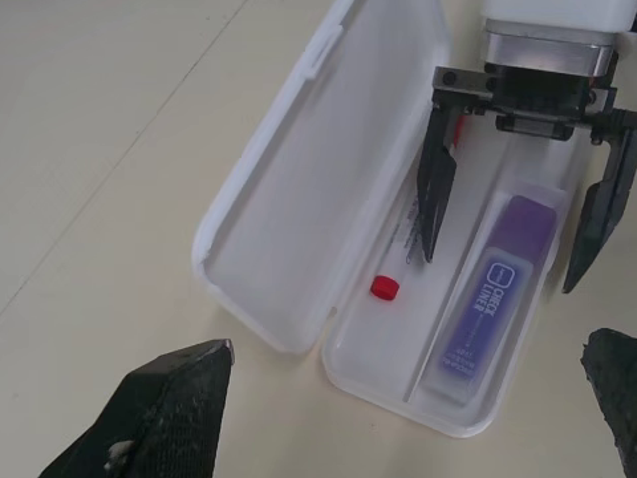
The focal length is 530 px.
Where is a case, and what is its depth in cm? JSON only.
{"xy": [293, 234], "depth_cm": 21.9}
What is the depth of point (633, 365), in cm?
8.5
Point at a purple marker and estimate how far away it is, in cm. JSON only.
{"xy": [523, 233], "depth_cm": 25.7}
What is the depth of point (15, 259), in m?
0.289
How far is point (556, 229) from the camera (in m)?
0.263
